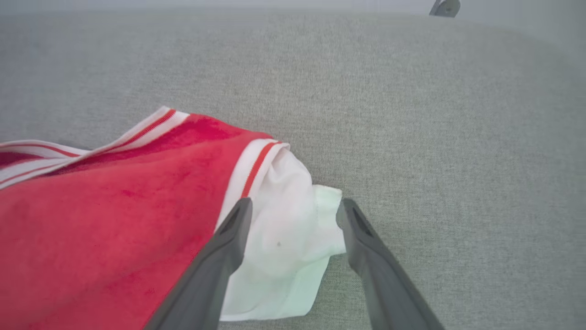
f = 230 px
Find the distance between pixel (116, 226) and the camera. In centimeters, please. 11 cm
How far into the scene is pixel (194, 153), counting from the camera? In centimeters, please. 13 cm
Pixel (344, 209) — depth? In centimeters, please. 10 cm
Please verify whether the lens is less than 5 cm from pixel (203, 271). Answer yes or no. no
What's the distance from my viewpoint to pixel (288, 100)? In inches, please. 8 in
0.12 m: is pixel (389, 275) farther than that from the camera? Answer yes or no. no
